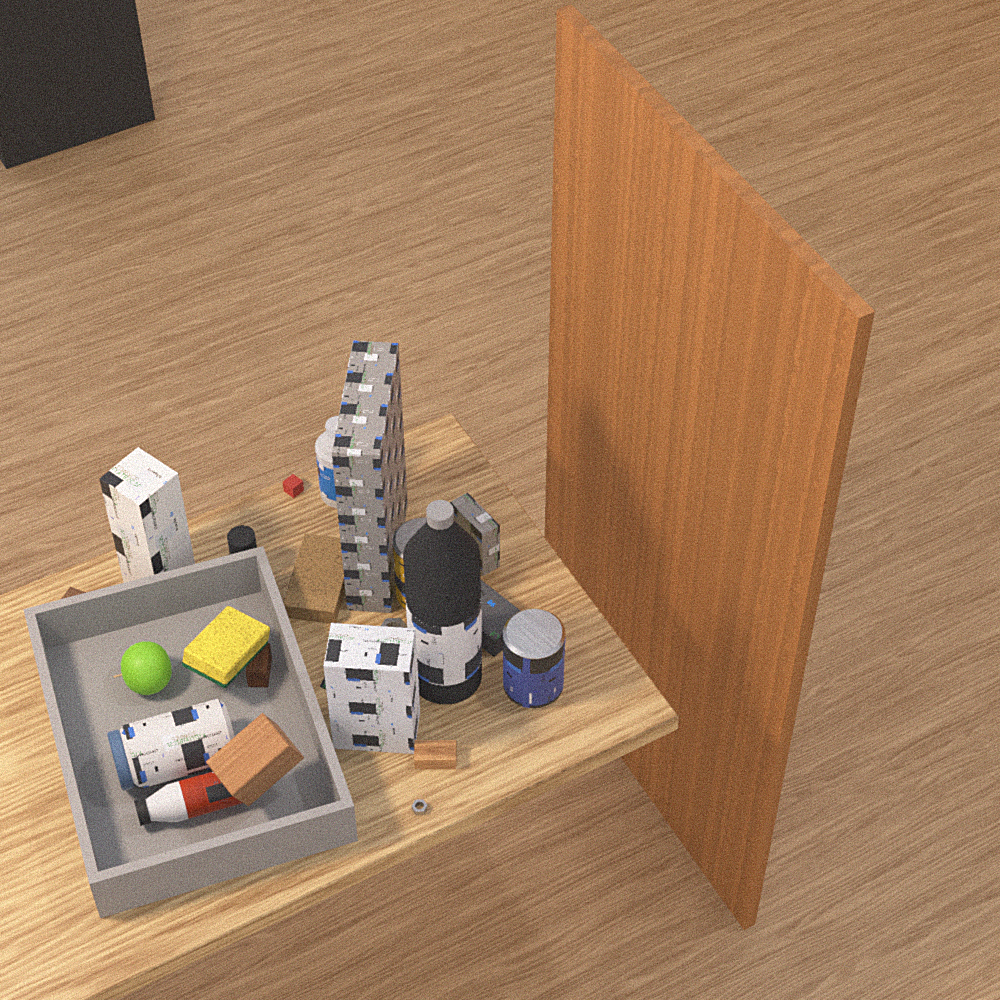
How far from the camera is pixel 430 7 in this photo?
174.21 inches

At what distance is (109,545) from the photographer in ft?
11.14

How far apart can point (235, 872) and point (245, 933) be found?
0.225ft

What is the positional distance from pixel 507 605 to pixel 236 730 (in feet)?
1.20

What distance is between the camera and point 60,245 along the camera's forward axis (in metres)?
3.90

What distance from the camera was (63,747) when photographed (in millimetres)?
2250

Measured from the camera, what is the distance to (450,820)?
227.2 centimetres

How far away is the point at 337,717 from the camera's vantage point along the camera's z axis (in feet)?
7.50

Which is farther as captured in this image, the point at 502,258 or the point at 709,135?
the point at 709,135

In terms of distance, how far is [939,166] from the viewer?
4.06m

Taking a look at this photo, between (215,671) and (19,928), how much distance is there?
365mm

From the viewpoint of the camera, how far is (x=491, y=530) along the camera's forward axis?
2.45 meters

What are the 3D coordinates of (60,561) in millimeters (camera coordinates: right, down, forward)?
(-755, 106, 3373)

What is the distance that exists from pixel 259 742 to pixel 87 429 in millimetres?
1513

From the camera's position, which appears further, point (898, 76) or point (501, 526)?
point (898, 76)

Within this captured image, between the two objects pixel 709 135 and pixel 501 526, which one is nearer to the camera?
pixel 501 526

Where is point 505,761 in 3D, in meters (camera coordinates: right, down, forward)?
(0.007, 0.310, 2.325)
